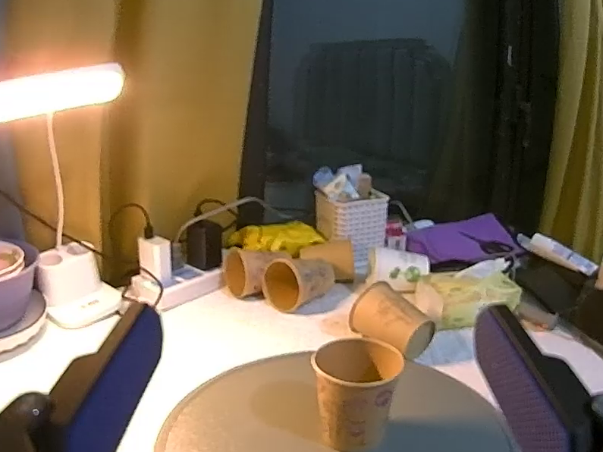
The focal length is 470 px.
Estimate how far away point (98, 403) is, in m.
0.085
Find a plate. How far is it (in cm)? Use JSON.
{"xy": [29, 326], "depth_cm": 44.1}
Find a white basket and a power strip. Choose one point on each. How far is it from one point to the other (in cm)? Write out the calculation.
White basket: pixel (357, 220), depth ≈ 74.3 cm
Power strip: pixel (189, 285), depth ≈ 61.9 cm
Offset in the image plane ≈ 25.7 cm
Depth offset = 74.3 − 61.9 = 12.4 cm
Total distance = √(offset in the image plane² + depth offset²) = √(25.7² + 12.4²) = 28.5 cm
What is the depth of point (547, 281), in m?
0.627
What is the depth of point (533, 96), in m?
1.190
